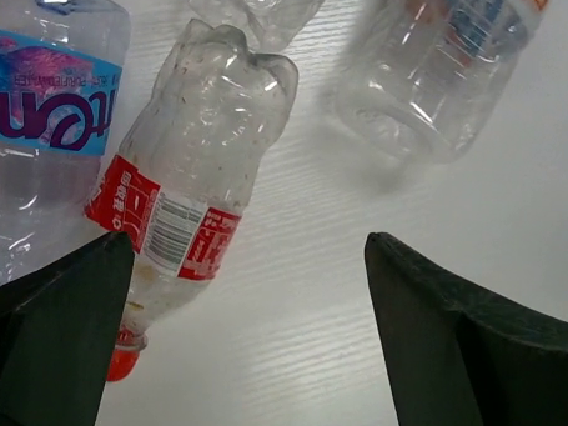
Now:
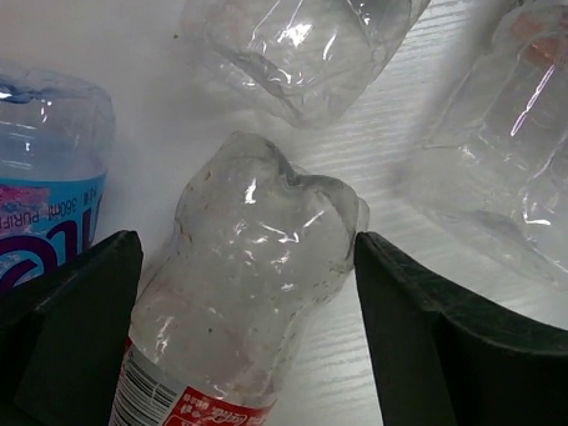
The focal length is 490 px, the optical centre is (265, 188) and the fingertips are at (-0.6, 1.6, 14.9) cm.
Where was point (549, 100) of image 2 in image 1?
[421, 28]
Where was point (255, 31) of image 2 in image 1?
out of view
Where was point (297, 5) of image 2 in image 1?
out of view
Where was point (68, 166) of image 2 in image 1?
[105, 51]
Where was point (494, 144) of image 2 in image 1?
[388, 61]
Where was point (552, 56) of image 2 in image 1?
[422, 1]
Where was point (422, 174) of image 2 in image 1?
[343, 91]
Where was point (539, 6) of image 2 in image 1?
out of view
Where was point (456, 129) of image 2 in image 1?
[364, 56]
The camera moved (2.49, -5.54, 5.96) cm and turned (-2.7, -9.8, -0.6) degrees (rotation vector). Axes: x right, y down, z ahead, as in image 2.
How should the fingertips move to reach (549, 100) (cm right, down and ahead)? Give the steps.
Match in image 1: (421, 28)
Lens distortion: small
Without the rotation = (421, 28) rotated by (2.7, 9.8, 0.6) degrees = (525, -9)
Shift in y = -9 − 100 = -109 px
Pixels from centre = -9 − 188 = -197 px
Depth = (focal length × move down − pixels from centre × move ahead) / shift = (490 × (-5.54) − (-197) × 5.96) / (-109) = (-2714.6 − (-1174.12)) / (-109) = -1540.48 / (-109) = 14.1 cm
Right of the camera = (x − centre x) × depth / focal length = (549 − 265) × 14.1 / 490 = 8.2 cm
Down from the camera = (y − centre y) × depth / focal length = (100 − 188) × 14.1 / 490 = -2.5 cm
Offset = (right, down, depth) − fingertips = (8.2, -2.5, 14.1) − (-0.6, 1.6, 14.9) = (8.8, -4.1, -0.8) cm
Is that point where the fingertips would close? no
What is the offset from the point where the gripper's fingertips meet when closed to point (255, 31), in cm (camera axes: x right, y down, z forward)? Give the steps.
Match in image 1: out of view, so can't triangulate
Depth ≈ 14.4 cm
Right of the camera = (x − centre x) × depth / focal length = (255 − 265) × 14.4 / 490 = -0.3 cm
Down from the camera = (y − centre y) × depth / focal length = (31 − 188) × 14.4 / 490 = -4.6 cm
Offset = (right, down, depth) − fingertips = (-0.3, -4.6, 14.4) − (-0.6, 1.6, 14.9) = (0.3, -6.2, -0.5) cm
Is that point where the fingertips would close? no
